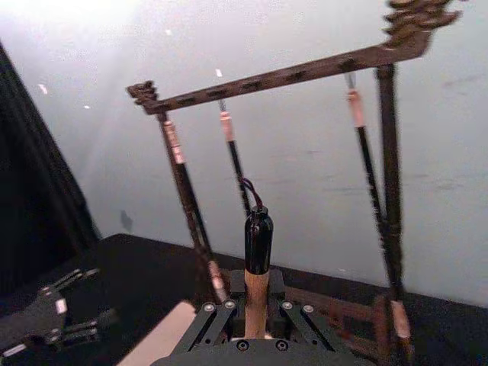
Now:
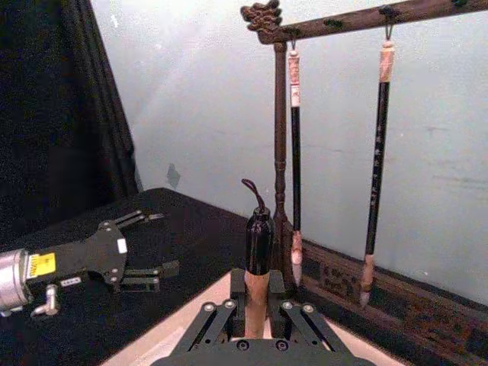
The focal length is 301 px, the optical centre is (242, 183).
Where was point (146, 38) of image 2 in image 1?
[74, 101]
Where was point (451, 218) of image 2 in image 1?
[345, 221]
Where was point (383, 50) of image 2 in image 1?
[221, 119]
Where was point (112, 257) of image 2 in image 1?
[52, 318]
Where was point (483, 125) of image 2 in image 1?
[343, 145]
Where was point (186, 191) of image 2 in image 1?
[139, 232]
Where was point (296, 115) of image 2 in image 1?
[184, 169]
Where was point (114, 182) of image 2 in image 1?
[71, 237]
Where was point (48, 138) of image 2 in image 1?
out of view
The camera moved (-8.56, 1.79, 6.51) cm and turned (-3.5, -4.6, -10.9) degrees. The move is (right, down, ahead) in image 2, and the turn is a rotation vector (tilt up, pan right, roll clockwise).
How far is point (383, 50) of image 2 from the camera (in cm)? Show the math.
Match in image 1: (221, 119)
Lens distortion: small
With the camera's turn undone = (221, 119) rotated by (3.5, 4.6, 10.9) degrees = (259, 99)
Shift in x = 259 - 383 = -124 px
Pixels from centre = 259 - 242 = 17 px
Depth = (focal length × move right - pixels from centre × move ahead) / shift = (301 × (-8.56) - 17 × 6.51) / (-124) = (-2576.56 - 110.67) / (-124) = -2687.23 / (-124) = 21.7 cm
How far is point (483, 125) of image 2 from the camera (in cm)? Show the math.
Match in image 1: (343, 145)
Lens distortion: small
With the camera's turn undone = (343, 145) rotated by (3.5, 4.6, 10.9) degrees = (379, 148)
Shift in x = 379 - 483 = -104 px
Pixels from centre = 379 - 242 = 137 px
Depth = (focal length × move right - pixels from centre × move ahead) / shift = (301 × (-8.56) - 137 × 6.51) / (-104) = (-2576.56 - 891.87) / (-104) = -3468.43 / (-104) = 33.4 cm
